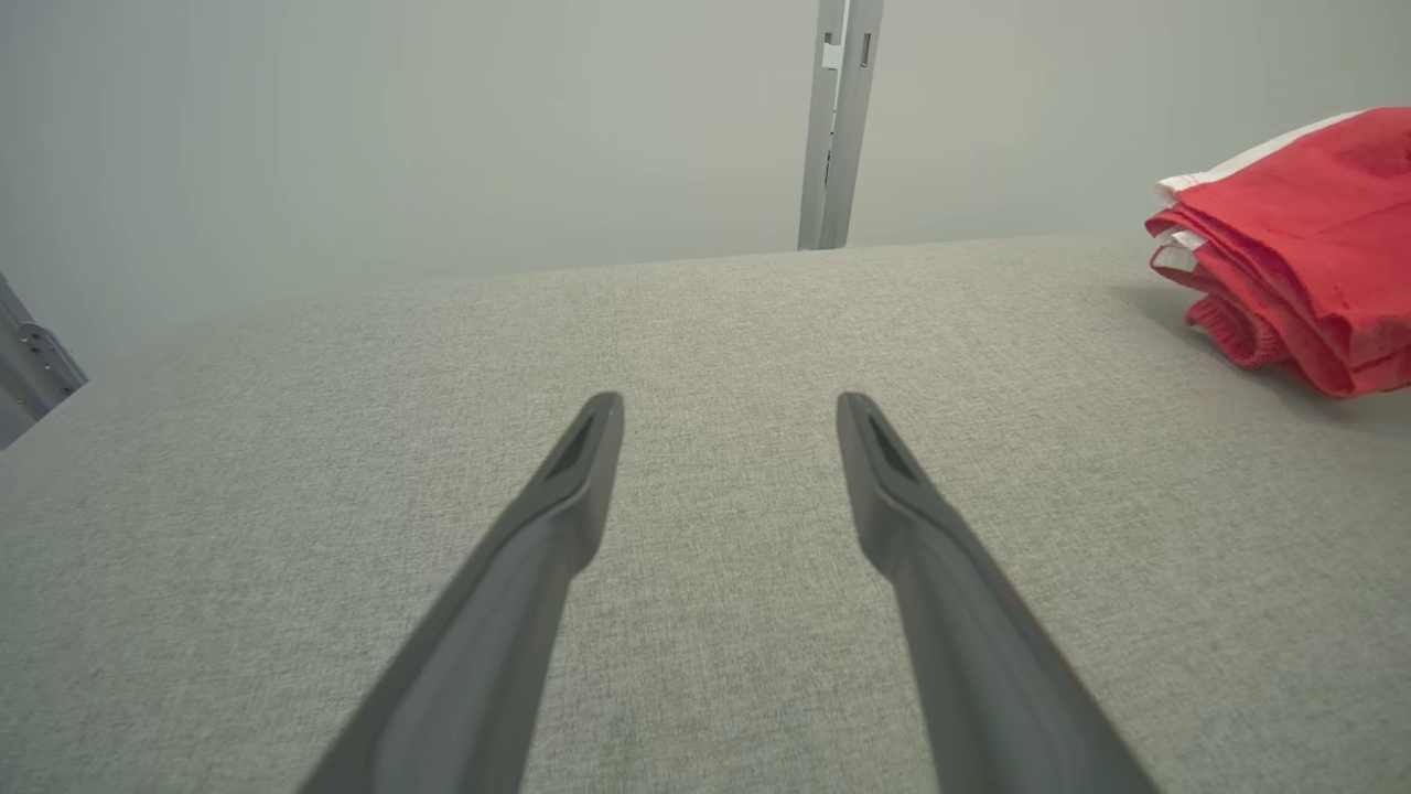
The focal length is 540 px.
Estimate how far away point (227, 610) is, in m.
0.179
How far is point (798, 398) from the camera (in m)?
0.262
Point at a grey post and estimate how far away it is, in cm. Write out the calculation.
Pixel: (846, 126)
Endpoints: (809, 122), (864, 127)
Span in pixels = √((864 − 809)² + (127 − 122)²) = 55 px
Physical span ≈ 7.2 cm
Distance = focal length × physical span / span in pixels = 540 × 7.2 / 55 = 70.7 cm
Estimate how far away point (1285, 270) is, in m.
0.252
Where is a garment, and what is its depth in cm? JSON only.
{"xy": [1301, 254], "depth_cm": 24.9}
